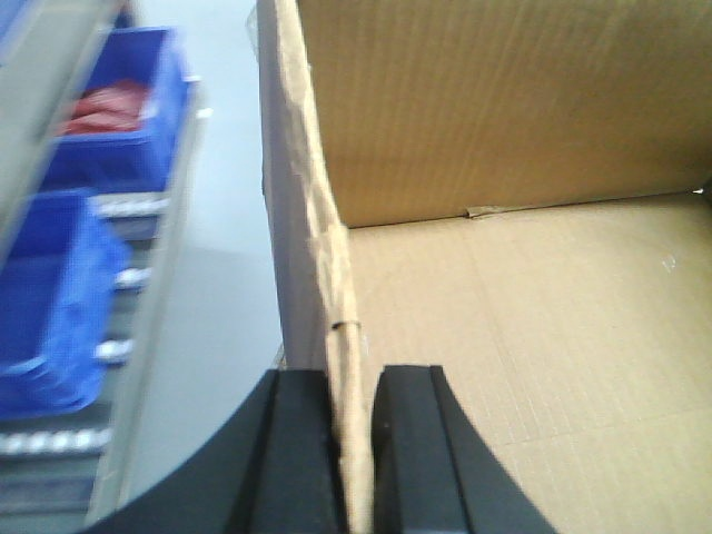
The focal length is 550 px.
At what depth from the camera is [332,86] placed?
0.26 metres

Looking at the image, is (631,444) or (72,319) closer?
(631,444)

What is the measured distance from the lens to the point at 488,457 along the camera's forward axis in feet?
0.26

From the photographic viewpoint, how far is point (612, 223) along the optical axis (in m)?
0.36

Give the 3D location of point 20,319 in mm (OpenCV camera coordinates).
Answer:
(-567, 135, 976)

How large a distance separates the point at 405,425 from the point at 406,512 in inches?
0.68

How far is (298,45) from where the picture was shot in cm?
14.3

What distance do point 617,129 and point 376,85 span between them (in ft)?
0.49

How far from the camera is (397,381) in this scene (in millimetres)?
96

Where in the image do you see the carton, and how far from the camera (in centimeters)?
(535, 324), 32.1 centimeters

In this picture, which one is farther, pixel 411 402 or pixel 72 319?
pixel 72 319

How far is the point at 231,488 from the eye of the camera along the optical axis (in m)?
0.07

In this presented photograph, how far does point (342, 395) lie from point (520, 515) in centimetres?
3.4

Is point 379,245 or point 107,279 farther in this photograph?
point 107,279

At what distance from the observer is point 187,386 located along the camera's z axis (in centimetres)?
128.1

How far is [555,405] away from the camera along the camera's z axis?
29.5cm

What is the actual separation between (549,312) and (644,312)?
6.3 centimetres

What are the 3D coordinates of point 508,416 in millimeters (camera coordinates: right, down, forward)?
(88, 91, 292)
